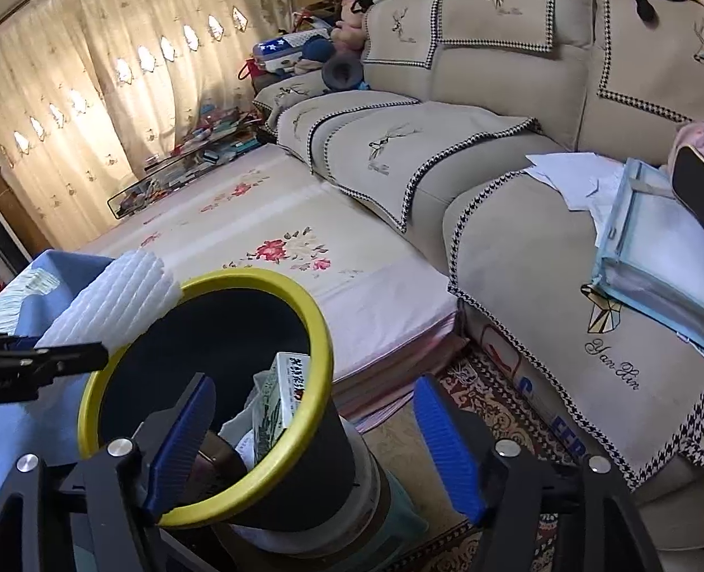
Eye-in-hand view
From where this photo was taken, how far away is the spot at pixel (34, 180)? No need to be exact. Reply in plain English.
The spot at pixel (34, 180) sits 70 inches from the camera.
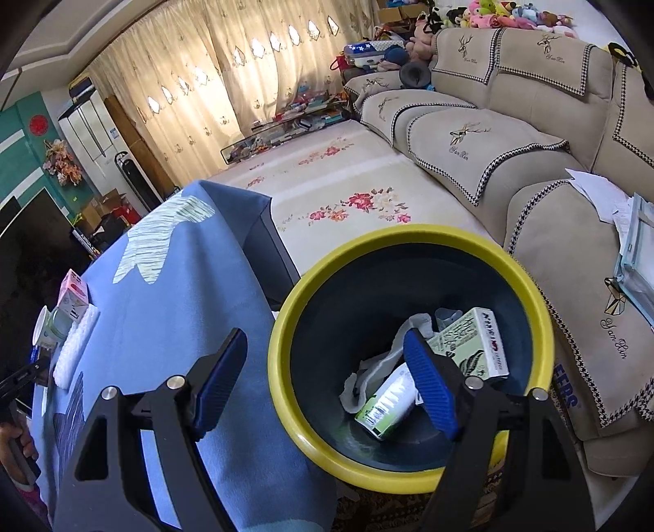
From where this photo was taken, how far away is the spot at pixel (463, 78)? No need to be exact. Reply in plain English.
The spot at pixel (463, 78) sits 41 inches from the camera.
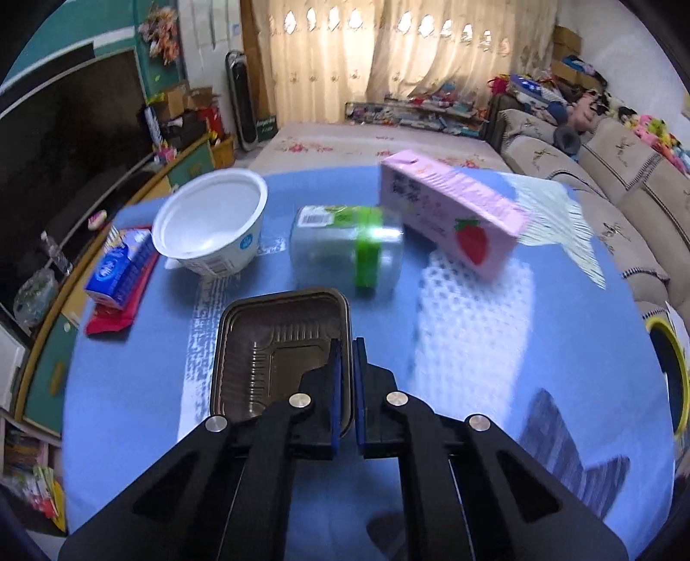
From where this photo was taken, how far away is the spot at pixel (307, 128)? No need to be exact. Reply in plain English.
The spot at pixel (307, 128) sits 78 inches from the camera.
